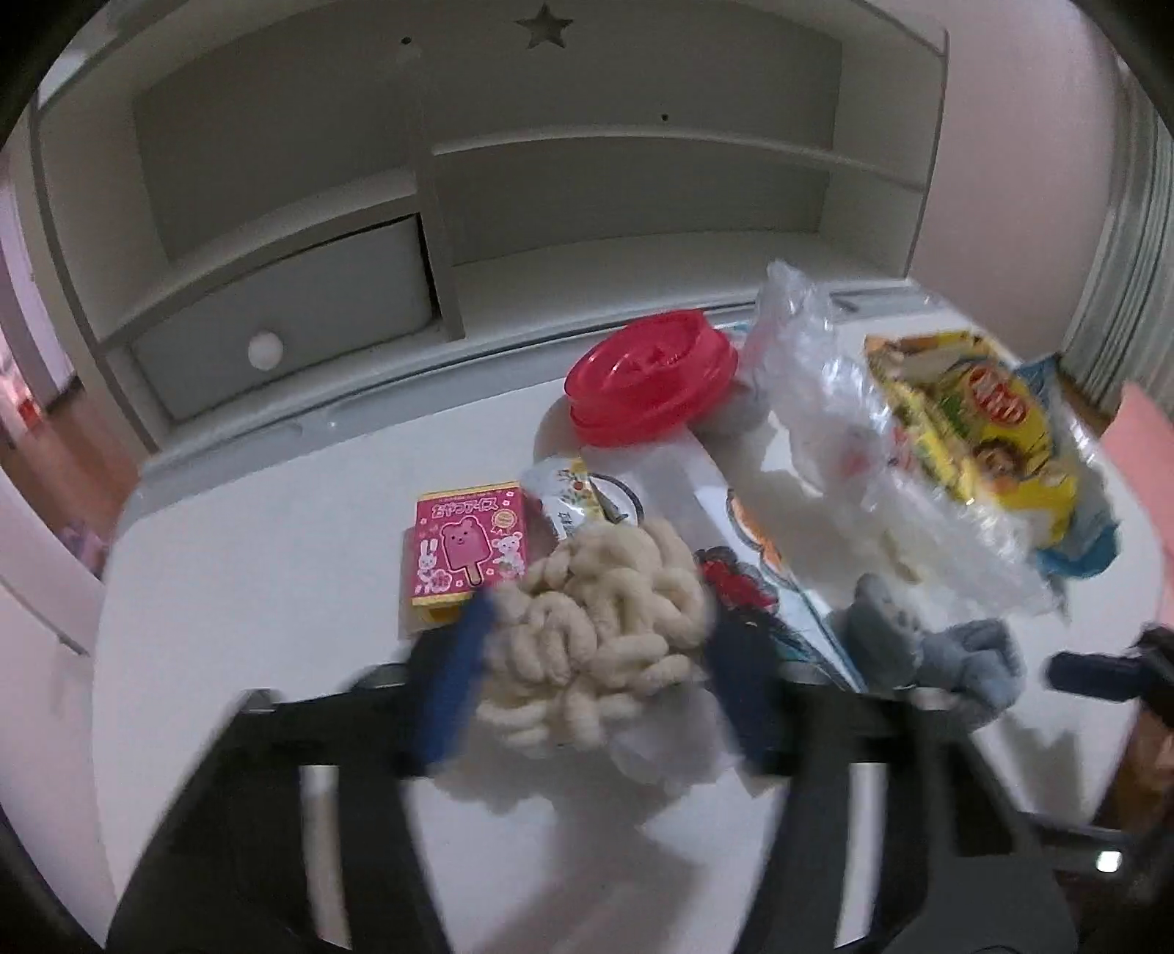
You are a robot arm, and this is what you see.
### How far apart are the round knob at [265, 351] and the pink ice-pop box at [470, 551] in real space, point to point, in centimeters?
Approx. 20.7 centimeters

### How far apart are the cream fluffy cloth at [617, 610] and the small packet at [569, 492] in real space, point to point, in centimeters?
Approx. 7.4 centimeters

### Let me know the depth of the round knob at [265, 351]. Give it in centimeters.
Approx. 22.4 centimeters

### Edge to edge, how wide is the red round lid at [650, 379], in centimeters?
Approx. 7.7 centimeters

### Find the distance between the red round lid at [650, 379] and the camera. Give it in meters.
Approx. 0.174 meters

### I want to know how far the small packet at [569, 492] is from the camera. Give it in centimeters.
Approx. 17.0 centimeters

